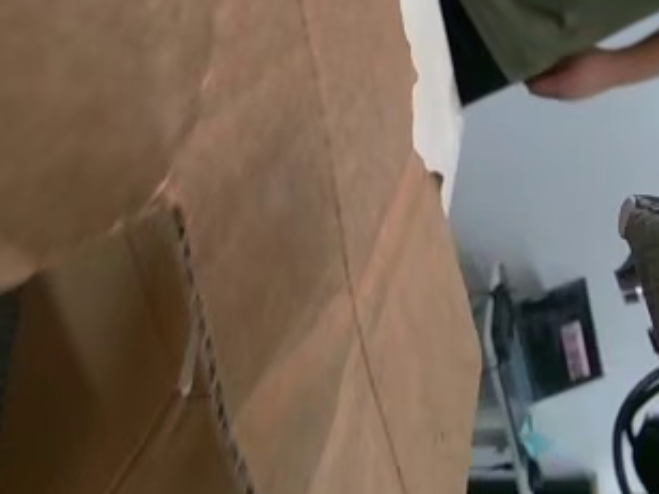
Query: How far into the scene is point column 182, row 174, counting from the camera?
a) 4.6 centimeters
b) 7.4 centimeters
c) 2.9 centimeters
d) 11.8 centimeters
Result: b
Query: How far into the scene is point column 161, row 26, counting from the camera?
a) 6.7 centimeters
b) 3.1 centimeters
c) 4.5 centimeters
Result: a
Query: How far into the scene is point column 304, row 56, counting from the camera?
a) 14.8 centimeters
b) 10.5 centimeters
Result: b
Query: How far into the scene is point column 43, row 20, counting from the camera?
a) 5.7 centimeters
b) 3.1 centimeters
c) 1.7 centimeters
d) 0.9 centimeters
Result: a
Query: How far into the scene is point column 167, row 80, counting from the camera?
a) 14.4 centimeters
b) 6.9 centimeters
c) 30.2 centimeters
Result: b
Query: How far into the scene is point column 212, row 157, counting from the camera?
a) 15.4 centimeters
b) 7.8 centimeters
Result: b
